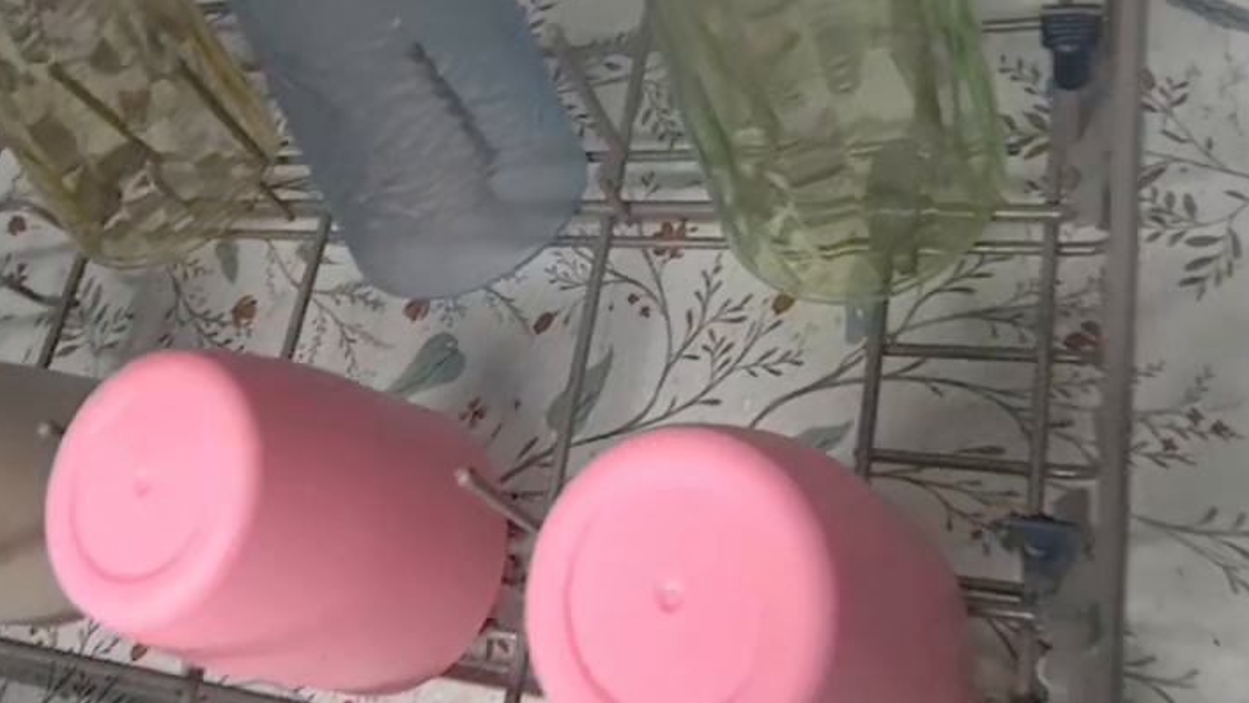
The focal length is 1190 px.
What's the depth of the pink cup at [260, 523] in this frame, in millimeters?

It's about 249 mm away.

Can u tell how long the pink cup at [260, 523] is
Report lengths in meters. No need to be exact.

close to 0.11 m

